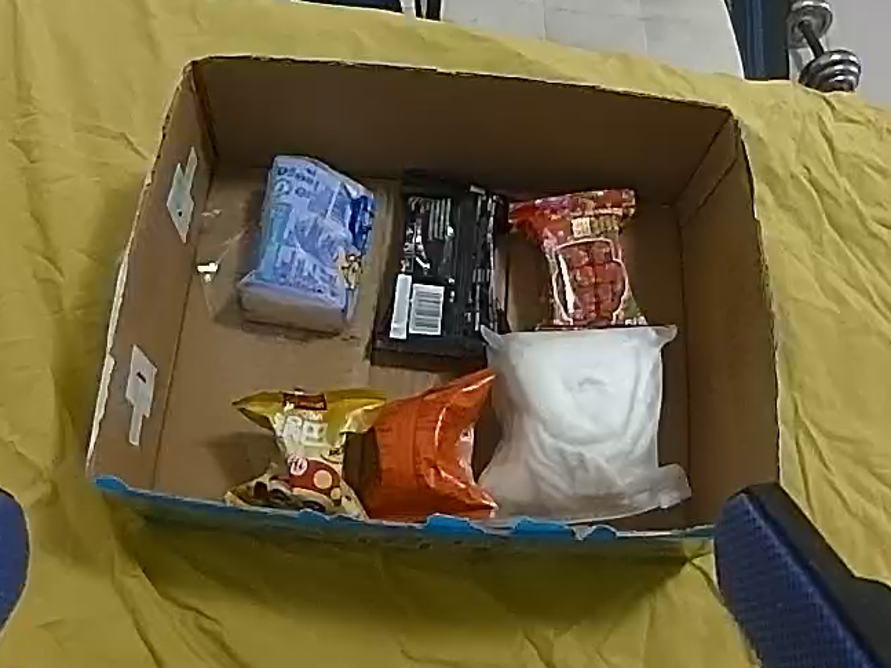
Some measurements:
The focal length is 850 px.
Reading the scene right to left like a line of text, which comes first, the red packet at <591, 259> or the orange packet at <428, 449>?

the red packet

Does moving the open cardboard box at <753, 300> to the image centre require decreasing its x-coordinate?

yes

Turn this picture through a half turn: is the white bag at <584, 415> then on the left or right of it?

left

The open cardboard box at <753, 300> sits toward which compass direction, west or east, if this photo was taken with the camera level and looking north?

east

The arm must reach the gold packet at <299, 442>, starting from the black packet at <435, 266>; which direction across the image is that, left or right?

left

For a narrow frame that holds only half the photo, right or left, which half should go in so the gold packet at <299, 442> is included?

left

